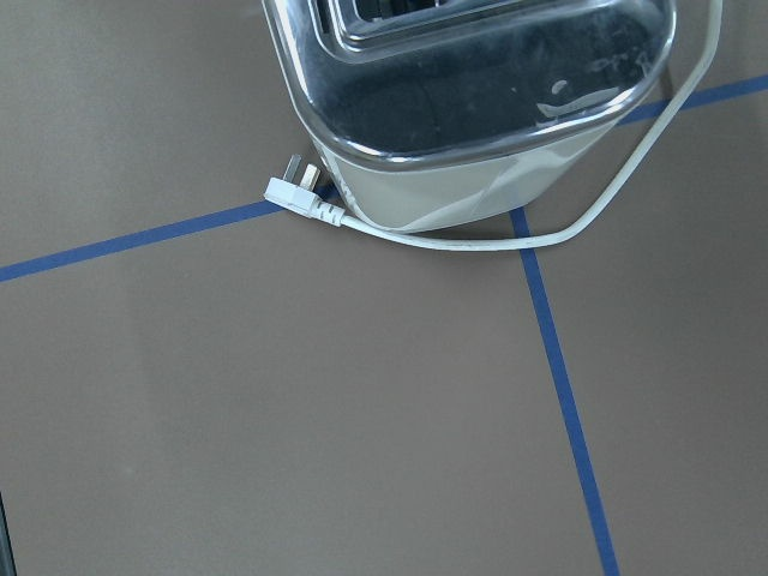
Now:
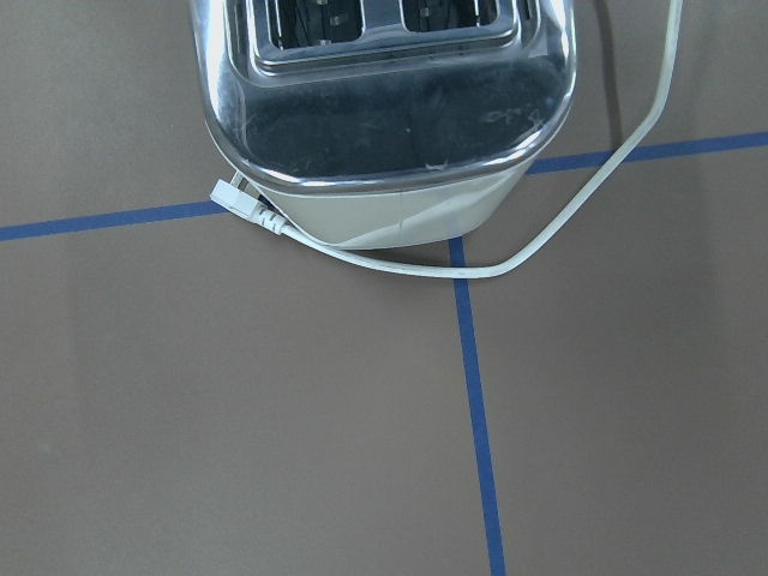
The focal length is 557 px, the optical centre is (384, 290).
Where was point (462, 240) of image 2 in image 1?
[524, 210]
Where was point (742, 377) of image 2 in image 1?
out of view
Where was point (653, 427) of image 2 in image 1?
[741, 375]
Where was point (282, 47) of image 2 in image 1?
[371, 20]
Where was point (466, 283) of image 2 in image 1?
[533, 253]
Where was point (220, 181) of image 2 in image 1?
[273, 179]
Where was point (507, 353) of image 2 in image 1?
[583, 318]
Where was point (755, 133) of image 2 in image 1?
out of view
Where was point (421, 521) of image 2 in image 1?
[518, 498]
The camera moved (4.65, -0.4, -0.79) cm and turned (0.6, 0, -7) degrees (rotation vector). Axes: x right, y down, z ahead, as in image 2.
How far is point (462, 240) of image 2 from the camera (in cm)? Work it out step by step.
Same point in image 1: (524, 210)
Lens distortion: small
With the camera's turn undone = (524, 210) rotated by (-0.6, 0, 7) degrees = (532, 234)
Disparity in x = 532 - 462 = 70 px
Pixels from centre = 532 - 384 = 148 px
Depth = (focal length * move right - pixels from centre * move ahead) / disparity = (557 * 4.65 - 148 * (-0.79)) / 70 = (2590.05 - (-116.92)) / 70 = 2706.97 / 70 = 38.7 cm
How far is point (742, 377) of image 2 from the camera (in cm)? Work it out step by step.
Same point in image 1: out of view, so can't triangulate
Estimated depth ≈ 37.9 cm
